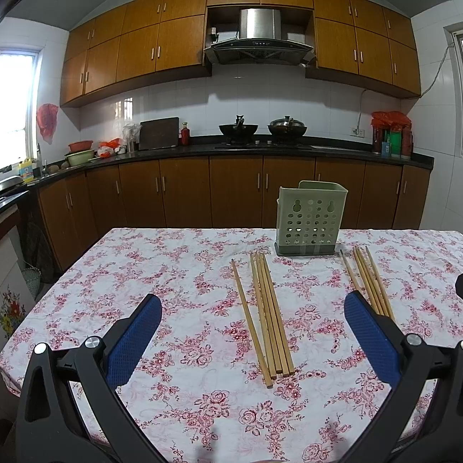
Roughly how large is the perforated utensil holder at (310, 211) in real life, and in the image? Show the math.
Physical size ≈ 15.6 cm
Edges: (308, 255), (313, 181)
Apparent size = √((313 − 308)² + (255 − 181)²) = 74 px
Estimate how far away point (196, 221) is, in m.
1.666
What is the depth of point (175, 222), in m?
1.663
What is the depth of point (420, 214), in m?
1.654
